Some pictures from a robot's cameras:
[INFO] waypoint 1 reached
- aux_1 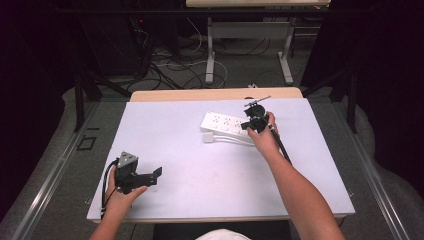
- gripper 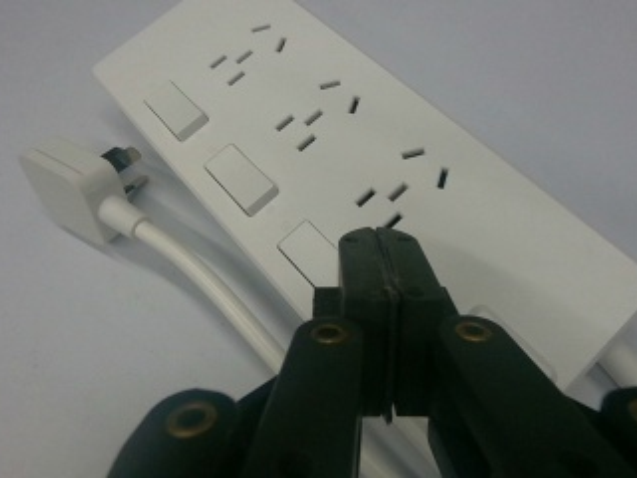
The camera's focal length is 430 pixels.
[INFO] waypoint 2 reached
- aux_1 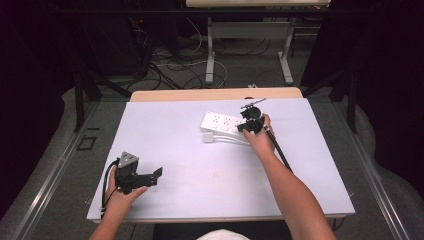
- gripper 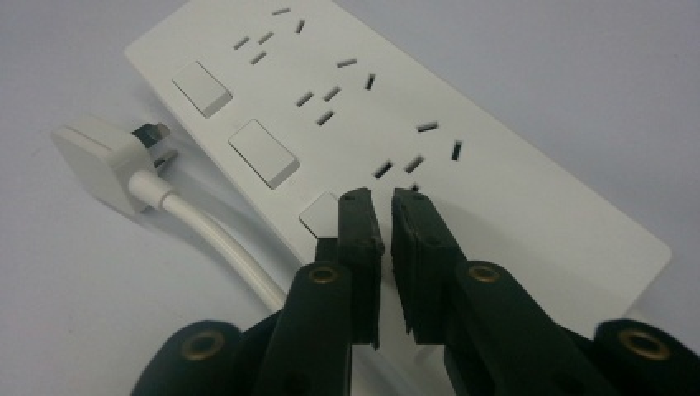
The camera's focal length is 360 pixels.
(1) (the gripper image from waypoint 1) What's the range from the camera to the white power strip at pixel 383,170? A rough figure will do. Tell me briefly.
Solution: 15 cm or so.
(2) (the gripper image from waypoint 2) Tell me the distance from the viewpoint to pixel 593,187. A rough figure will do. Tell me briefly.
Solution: It's roughly 14 cm from the lens.
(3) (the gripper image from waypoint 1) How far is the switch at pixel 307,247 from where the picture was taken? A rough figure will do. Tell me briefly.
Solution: Roughly 14 cm.
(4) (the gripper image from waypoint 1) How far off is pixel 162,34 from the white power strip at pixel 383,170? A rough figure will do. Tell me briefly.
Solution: Straight line: 12 cm.
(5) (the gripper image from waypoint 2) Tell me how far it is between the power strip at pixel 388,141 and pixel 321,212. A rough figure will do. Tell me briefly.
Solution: I'd say 4 cm.
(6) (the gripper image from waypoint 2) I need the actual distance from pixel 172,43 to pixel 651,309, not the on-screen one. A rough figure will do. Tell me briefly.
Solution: My estimate is 22 cm.
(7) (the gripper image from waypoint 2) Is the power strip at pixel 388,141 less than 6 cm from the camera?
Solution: no
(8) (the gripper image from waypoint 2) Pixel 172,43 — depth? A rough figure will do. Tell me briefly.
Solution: It's 16 cm away.
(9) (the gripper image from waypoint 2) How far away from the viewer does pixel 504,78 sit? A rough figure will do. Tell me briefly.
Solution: Somewhere near 16 cm.
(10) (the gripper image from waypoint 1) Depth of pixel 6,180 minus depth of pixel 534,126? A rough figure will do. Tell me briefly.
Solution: Pixel 6,180 sits 4 cm further back.
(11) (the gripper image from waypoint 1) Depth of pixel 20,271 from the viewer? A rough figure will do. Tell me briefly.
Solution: The depth is 19 cm.
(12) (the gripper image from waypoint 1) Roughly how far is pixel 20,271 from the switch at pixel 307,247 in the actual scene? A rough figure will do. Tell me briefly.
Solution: Just about 13 cm.
